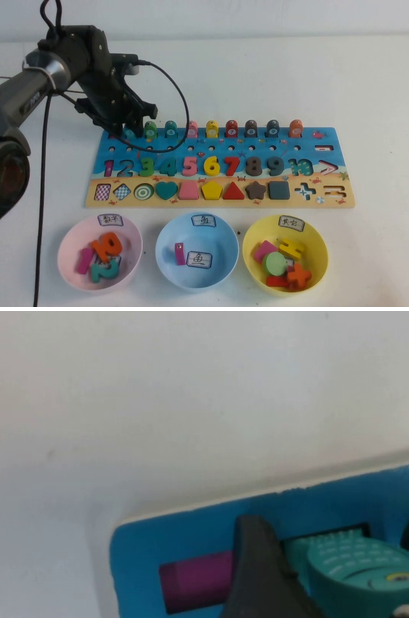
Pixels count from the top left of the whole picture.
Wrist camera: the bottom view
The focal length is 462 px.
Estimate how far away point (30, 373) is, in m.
0.128
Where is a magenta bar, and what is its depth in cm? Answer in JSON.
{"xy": [197, 583], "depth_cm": 13.0}
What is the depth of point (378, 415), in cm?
13.4
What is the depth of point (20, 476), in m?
0.130
